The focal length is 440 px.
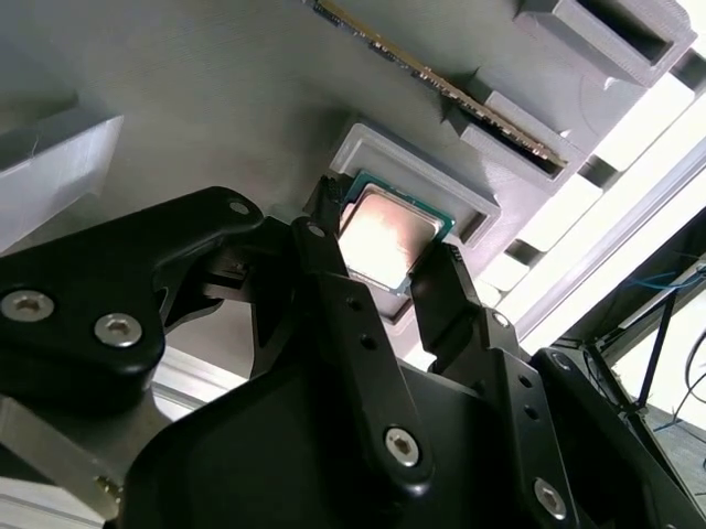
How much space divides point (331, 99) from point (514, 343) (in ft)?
0.30

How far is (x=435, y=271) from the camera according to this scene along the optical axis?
14.8 centimetres

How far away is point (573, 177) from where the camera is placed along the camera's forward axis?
158 mm

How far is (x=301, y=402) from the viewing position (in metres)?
0.07

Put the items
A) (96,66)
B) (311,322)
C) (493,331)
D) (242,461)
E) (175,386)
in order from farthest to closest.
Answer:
(175,386) → (96,66) → (493,331) → (311,322) → (242,461)

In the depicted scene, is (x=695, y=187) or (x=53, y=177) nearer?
(x=53, y=177)

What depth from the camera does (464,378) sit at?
0.349ft

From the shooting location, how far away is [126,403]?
66 mm

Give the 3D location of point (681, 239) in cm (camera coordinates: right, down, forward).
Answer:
(81.5, -5.3, 106.8)

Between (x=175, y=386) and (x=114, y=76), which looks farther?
(x=175, y=386)

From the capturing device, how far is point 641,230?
169mm

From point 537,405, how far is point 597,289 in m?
0.12

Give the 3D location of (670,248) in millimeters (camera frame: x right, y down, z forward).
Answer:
(805, -31, 1093)

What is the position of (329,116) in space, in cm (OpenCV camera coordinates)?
(-0.7, -4.8, 14.3)

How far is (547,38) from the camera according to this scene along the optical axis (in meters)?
0.13

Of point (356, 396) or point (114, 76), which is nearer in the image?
point (356, 396)

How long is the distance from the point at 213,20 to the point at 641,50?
0.12m

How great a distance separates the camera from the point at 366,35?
0.365ft

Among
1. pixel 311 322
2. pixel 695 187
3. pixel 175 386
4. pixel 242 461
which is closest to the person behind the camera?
pixel 242 461

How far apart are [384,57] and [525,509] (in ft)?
0.40

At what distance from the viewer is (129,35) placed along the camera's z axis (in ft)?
0.43

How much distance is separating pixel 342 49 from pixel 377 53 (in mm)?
11

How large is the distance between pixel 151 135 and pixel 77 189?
0.03m
